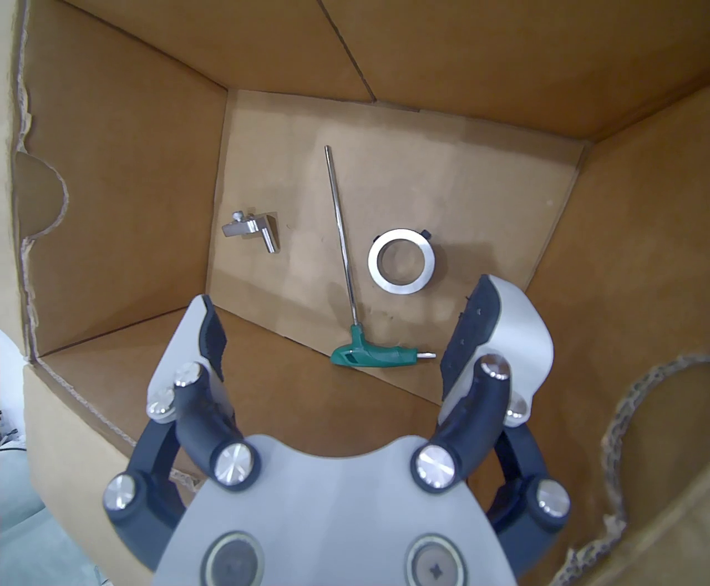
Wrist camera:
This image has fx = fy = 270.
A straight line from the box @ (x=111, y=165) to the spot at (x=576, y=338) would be 295 mm long.
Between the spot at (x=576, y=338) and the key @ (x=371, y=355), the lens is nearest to the spot at (x=576, y=338).
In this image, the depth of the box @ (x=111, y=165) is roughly 176 mm.
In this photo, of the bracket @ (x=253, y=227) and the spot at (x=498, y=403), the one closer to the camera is the spot at (x=498, y=403).
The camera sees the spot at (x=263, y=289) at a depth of 267 mm.
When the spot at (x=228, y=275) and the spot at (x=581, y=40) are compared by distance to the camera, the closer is the spot at (x=581, y=40).
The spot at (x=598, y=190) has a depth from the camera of 134 mm.
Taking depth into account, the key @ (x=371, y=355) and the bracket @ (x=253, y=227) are 151 mm apart.
